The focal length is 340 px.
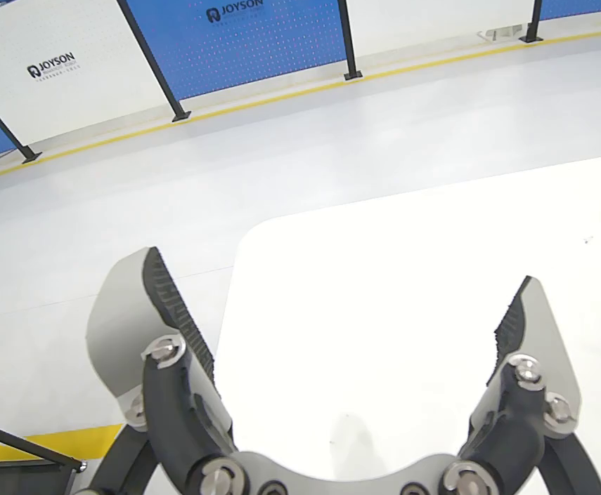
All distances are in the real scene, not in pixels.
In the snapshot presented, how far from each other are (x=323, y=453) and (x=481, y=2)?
10.160ft

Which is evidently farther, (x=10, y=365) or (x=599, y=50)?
(x=599, y=50)

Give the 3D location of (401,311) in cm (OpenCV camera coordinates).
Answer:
(9.4, 6.0, 30.6)

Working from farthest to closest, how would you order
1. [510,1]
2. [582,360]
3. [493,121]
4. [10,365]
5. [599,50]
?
[510,1] > [599,50] > [493,121] > [10,365] > [582,360]

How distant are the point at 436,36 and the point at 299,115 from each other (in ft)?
4.046

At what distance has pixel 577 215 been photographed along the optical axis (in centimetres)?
32.9

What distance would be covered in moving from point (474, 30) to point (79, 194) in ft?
9.987

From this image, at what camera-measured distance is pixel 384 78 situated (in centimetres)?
256.8

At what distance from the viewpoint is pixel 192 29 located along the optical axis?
2.374 metres

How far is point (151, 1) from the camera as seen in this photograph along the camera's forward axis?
2.242m

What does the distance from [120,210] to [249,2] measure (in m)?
1.577

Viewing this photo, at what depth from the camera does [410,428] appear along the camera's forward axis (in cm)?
23.4

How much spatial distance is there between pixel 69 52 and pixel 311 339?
9.613 feet

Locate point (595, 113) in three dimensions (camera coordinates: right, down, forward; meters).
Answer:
(1.561, -0.727, 1.586)

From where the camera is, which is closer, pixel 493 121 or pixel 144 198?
pixel 493 121

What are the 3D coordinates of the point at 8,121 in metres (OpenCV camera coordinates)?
(-2.139, -0.923, 2.629)

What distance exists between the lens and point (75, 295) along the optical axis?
164.9cm

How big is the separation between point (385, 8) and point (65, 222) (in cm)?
252.6

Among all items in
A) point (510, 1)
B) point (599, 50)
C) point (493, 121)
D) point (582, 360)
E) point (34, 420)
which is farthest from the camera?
point (510, 1)

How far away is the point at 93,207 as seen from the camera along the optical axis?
2.171m

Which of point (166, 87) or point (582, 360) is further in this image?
point (166, 87)

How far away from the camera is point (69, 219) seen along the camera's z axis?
7.033 feet

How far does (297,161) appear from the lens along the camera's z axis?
6.525 feet
